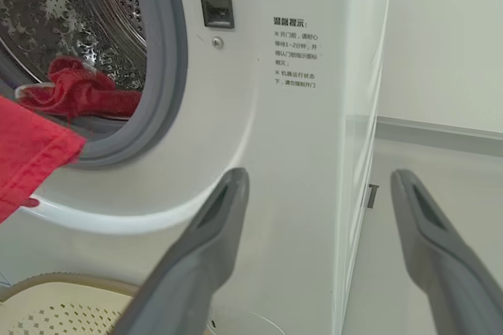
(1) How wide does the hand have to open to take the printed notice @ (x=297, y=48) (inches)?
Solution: 1.2 inches
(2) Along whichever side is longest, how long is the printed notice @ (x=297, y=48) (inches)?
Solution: 1.8 inches
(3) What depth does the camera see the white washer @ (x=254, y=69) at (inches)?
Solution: 9.8 inches
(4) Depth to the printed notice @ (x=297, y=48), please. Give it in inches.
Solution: 9.0 inches
